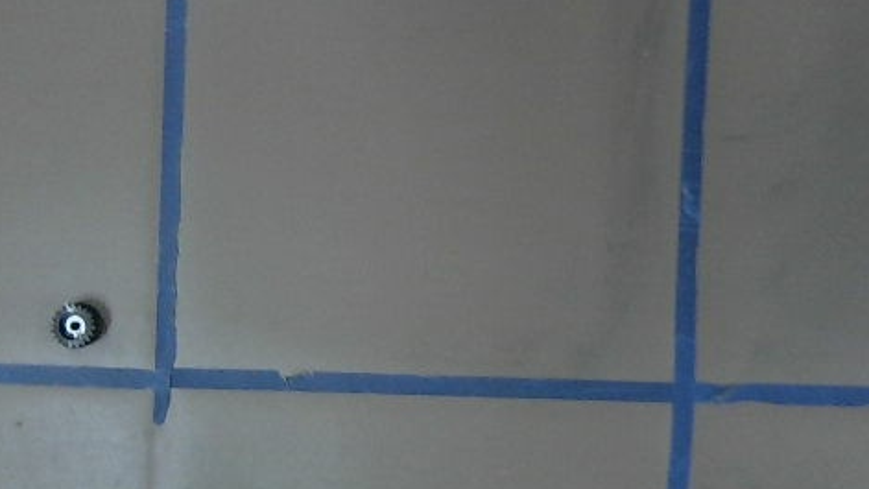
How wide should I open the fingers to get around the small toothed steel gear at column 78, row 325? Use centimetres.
Somewhere near 2.4 centimetres.
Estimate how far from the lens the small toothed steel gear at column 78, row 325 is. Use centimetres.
About 40.8 centimetres from the camera.
